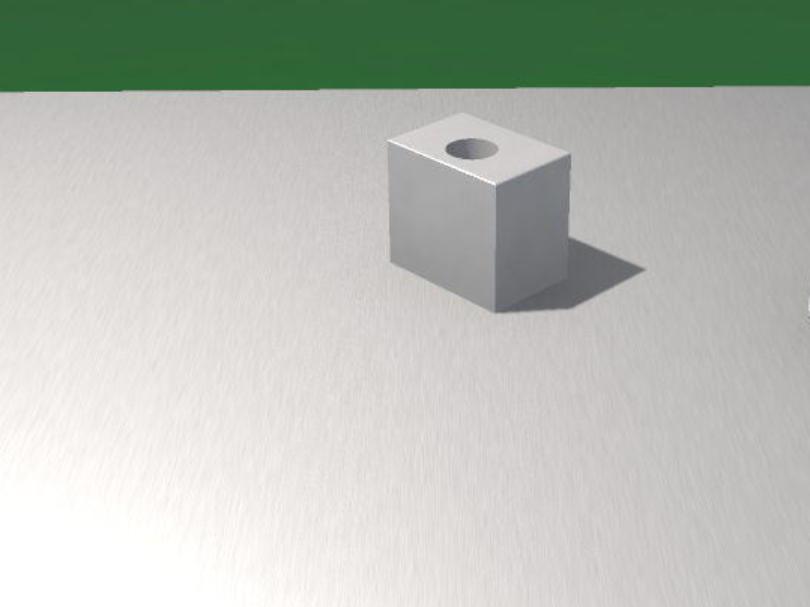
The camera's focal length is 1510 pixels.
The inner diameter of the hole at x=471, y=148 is 21 millimetres.
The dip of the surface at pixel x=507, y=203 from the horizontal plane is 90 deg.
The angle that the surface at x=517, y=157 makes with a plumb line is 90 deg.
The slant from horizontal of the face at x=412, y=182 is 90 deg.
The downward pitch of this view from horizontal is 29 deg.
